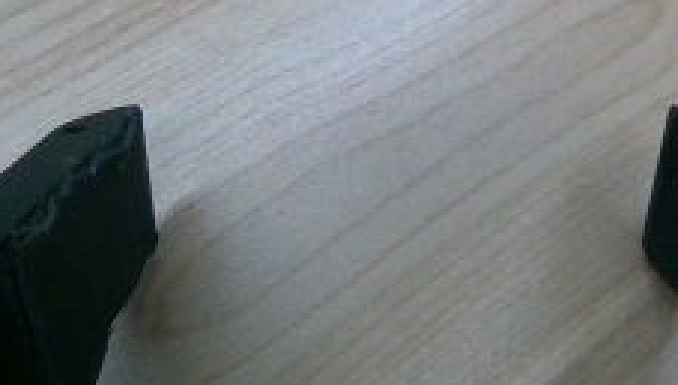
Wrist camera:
Between the surface at (312, 49) and the surface at (141, 237), the nearer to the camera turns out to be the surface at (141, 237).
The surface at (643, 123) has a depth from the camera of 10.9 centimeters.
Seen from the camera, the surface at (327, 162) lies at a depth of 10.8 centimeters.
From the lens, the surface at (267, 99) is about 11.2 centimeters away.
The range from the camera to the surface at (141, 55) is 11.6 centimeters.
The camera sees the surface at (333, 249) at a depth of 10.2 centimeters.
In the real scene, the surface at (141, 55) and the surface at (267, 99) are separated by 2.5 centimeters, point to point.
The direct distance between the surface at (312, 49) and the surface at (643, 123) works out to 5.9 centimeters.
